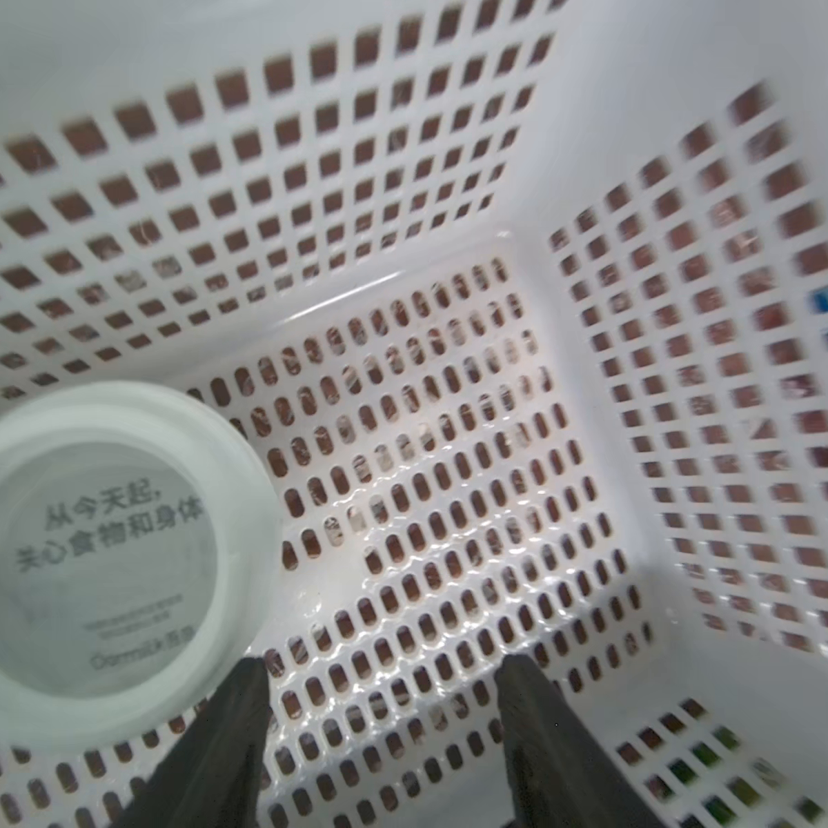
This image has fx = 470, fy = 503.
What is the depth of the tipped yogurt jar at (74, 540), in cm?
9.2
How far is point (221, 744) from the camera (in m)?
0.070
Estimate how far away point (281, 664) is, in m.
0.173
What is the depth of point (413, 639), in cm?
18.3
